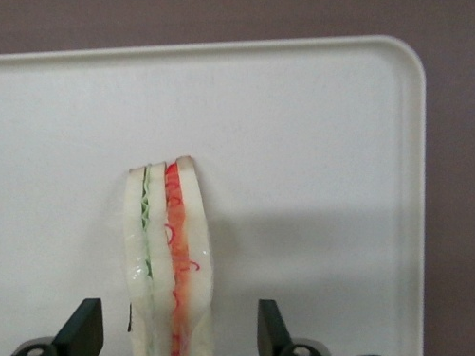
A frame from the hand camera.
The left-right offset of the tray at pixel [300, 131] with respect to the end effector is seventy-seven millimetres right.
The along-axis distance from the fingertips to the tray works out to one hundred twelve millimetres.
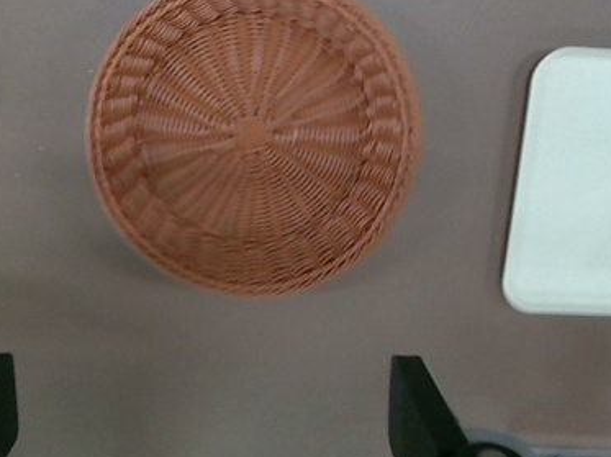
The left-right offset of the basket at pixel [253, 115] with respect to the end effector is thirteen millimetres right.
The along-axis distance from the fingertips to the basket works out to four hundred forty-one millimetres.
